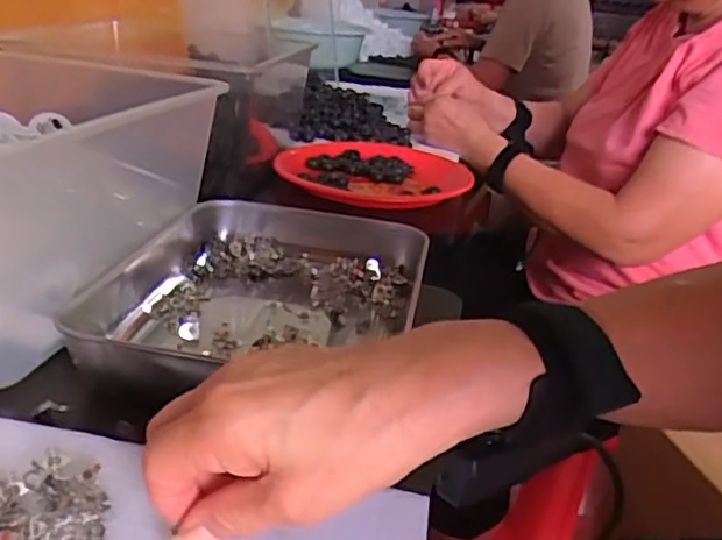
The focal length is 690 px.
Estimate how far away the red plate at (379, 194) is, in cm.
82.0
